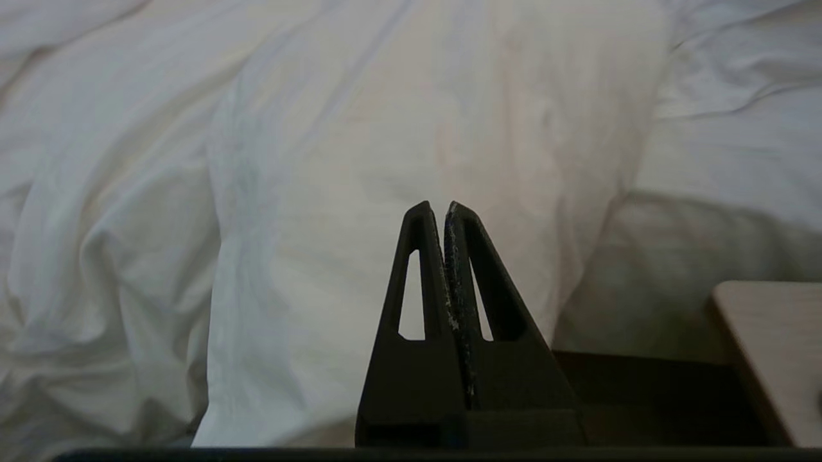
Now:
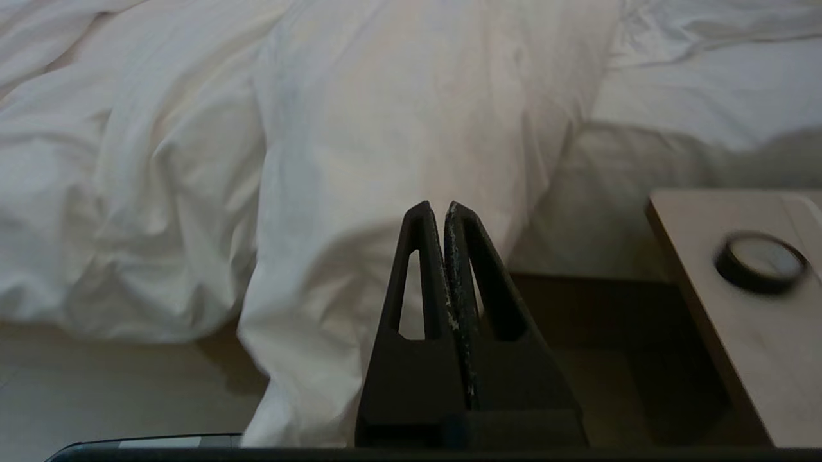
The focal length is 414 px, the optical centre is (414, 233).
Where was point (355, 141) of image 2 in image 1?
[331, 256]
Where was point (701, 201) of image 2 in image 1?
[782, 301]
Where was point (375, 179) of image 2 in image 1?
[357, 318]
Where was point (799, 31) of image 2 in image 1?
out of view
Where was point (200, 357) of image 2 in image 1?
hidden
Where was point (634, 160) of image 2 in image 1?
[687, 237]
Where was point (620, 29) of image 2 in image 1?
[666, 71]
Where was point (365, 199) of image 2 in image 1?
[344, 349]
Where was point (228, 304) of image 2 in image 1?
[187, 419]
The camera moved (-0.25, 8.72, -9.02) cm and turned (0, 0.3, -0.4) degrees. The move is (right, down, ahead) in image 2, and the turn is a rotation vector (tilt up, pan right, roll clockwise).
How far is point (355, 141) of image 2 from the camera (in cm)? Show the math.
In image 1: (331, 256)
Lens distortion: small
Without the rotation = (331, 256) rotated by (0, -0.3, 0.4) degrees = (329, 255)
Parallax in y = 255 - 141 = 114 px
Pixels from centre = 255 - 233 = 22 px
Depth = (focal length * move down - pixels from centre * move ahead) / parallax = (414 * 8.72 - 22 * (-9.02)) / 114 = (3610.08 - (-198.44)) / 114 = 3808.52 / 114 = 33.4 cm
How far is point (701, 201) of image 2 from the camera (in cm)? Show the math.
In image 1: (782, 301)
Lens distortion: small
Without the rotation = (782, 301) rotated by (0, -0.3, 0.4) degrees = (778, 303)
Parallax in y = 303 - 201 = 102 px
Pixels from centre = 303 - 233 = 70 px
Depth = (focal length * move down - pixels from centre * move ahead) / parallax = (414 * 8.72 - 70 * (-9.02)) / 102 = (3610.08 - (-631.4)) / 102 = 4241.48 / 102 = 41.6 cm
